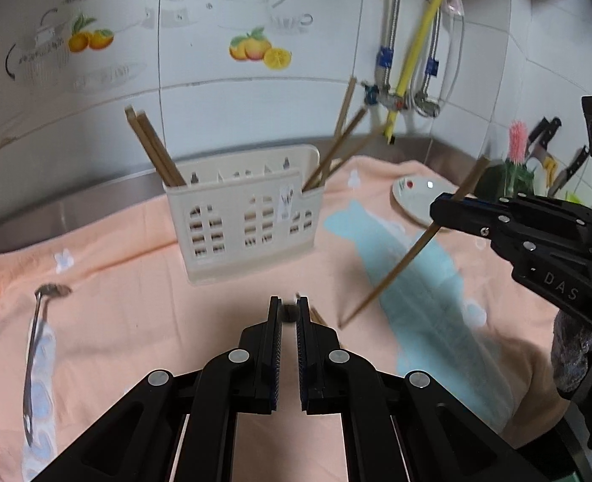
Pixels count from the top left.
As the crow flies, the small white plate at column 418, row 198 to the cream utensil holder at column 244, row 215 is 16.7 in.
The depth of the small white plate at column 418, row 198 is 21.2 in.
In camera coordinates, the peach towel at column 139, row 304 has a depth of 11.1 in.
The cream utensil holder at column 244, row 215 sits 11.3 in from the camera.
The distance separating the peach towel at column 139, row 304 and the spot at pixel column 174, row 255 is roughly 3.8 in.
